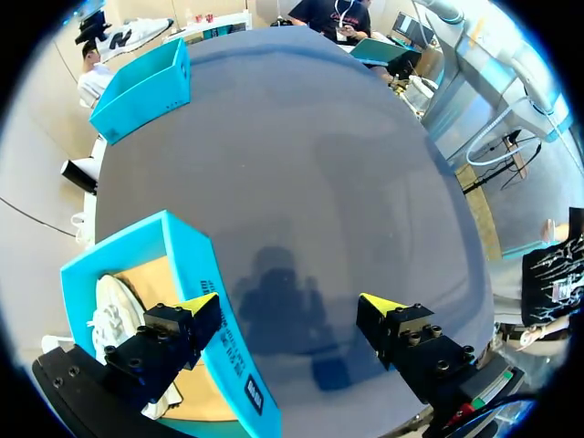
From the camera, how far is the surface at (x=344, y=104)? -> about 43.1 cm
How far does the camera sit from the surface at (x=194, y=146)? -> about 37.1 cm
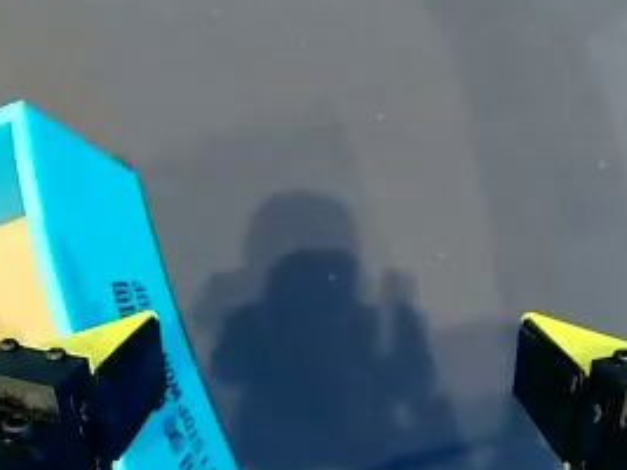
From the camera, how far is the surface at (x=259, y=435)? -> about 30.9 cm
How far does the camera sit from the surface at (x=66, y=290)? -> about 18.1 cm
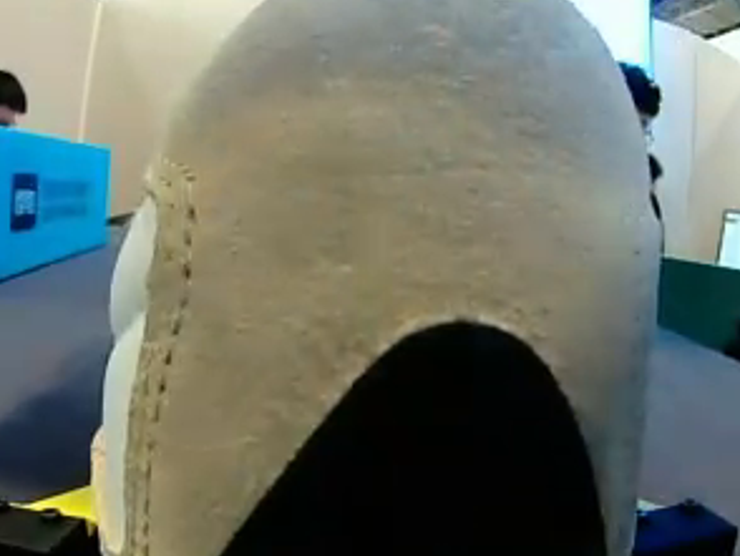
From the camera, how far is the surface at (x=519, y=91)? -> about 6.6 cm
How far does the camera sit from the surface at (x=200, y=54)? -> about 235.2 cm
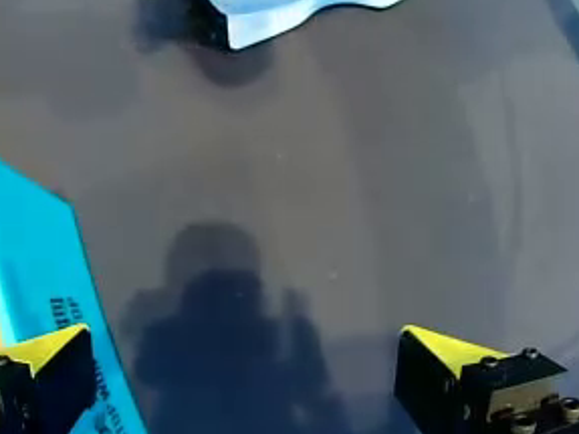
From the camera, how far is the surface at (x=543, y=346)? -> about 34.0 cm
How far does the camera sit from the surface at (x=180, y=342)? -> about 29.9 cm
